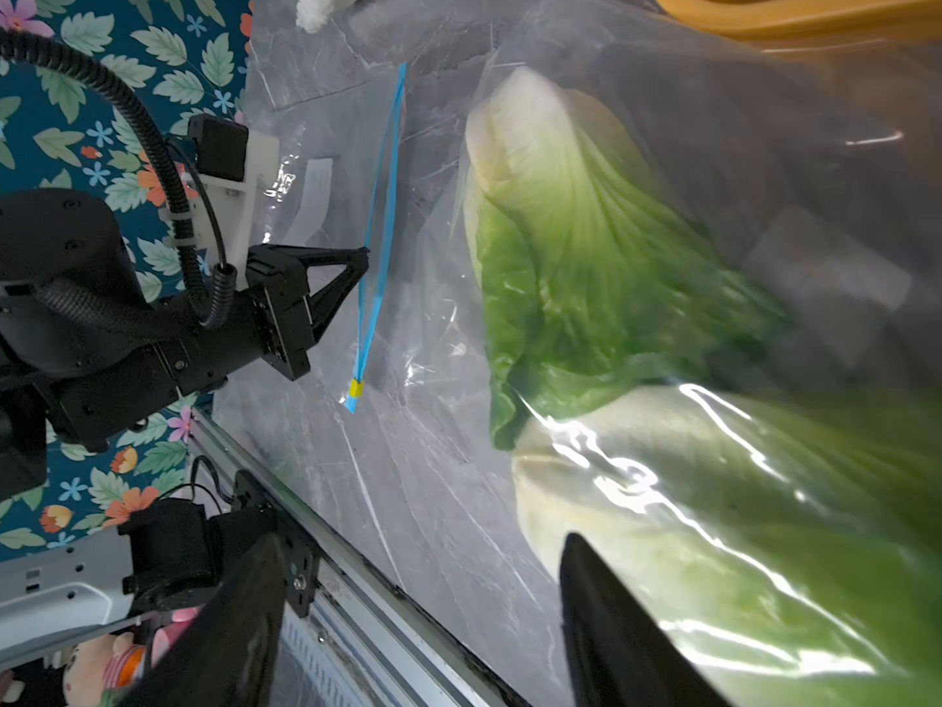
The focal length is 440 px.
Query: Compute the distance along the gripper's forward axis from the finger tips to the blue zip strip near (394, 120).
Result: 36.5 centimeters
Query: Compute the distance along the gripper's forward axis from the finger tips to the cabbage near (615, 298).
Result: 7.6 centimeters
Query: How should I move — left/right, up/down — so the gripper aims at the cabbage near (615, 298)?
Result: Right: 7.1 centimeters and up: 2.3 centimeters
Query: Should the end effector go left or right so it's aligned with the blue zip strip near (394, 120)?
Result: Left
